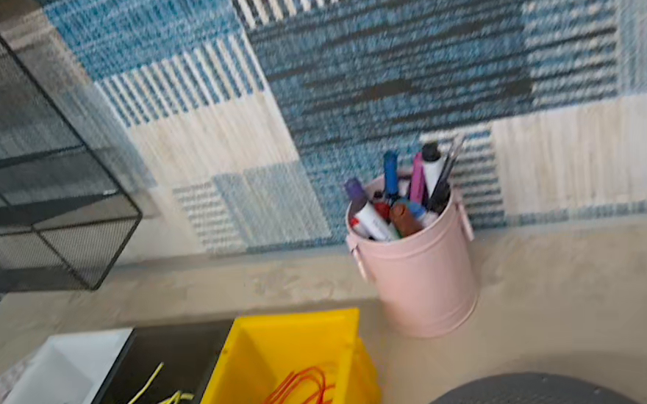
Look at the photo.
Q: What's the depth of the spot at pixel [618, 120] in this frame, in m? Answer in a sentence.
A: The distance from the camera to the spot at pixel [618, 120] is 0.448m.
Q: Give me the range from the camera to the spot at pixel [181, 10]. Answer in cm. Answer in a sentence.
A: The spot at pixel [181, 10] lies at roughly 50.6cm from the camera.
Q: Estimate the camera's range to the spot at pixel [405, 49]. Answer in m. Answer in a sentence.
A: From the lens, the spot at pixel [405, 49] is about 0.467m away.
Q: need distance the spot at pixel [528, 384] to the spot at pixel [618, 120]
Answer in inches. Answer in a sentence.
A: The distance separating the spot at pixel [528, 384] and the spot at pixel [618, 120] is roughly 10.1in.
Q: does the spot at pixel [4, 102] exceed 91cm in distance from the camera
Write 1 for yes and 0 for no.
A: 0
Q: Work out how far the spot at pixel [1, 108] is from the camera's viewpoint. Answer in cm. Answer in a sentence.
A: The range from the camera to the spot at pixel [1, 108] is 65.5cm.
